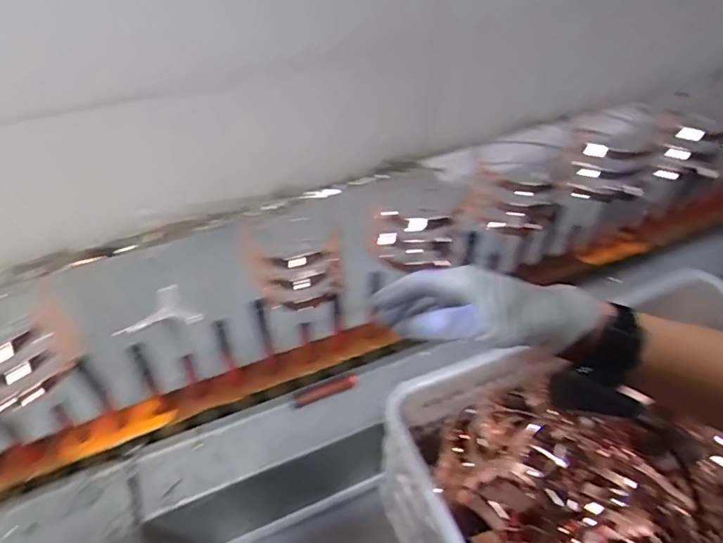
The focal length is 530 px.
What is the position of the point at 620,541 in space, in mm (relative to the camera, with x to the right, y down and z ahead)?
(280, 292, 569)

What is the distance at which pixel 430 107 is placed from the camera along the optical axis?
1434 millimetres

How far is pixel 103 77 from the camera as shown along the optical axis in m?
1.02

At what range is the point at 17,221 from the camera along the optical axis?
1.14 metres

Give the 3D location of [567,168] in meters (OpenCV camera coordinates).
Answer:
(0.271, -0.135, 0.691)

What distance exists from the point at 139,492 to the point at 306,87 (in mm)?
876

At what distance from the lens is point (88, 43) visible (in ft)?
3.23

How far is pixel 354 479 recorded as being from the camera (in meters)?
0.81

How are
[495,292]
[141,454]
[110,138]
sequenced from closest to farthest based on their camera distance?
[495,292] < [141,454] < [110,138]

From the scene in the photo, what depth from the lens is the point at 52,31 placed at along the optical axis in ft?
3.17

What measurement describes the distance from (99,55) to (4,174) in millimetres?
331

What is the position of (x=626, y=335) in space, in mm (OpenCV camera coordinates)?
(217, 52, 430)

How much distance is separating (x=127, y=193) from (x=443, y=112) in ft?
2.69

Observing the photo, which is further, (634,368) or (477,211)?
(477,211)

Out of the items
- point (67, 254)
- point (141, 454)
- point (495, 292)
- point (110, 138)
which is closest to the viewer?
point (495, 292)

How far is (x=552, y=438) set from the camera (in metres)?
0.63

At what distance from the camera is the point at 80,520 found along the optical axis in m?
0.63

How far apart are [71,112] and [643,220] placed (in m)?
1.15

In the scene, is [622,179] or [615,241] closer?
[622,179]

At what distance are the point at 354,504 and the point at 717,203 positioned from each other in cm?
85.3

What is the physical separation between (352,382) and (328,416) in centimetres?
5.8

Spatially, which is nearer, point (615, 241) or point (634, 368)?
point (634, 368)

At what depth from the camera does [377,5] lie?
94.2 centimetres
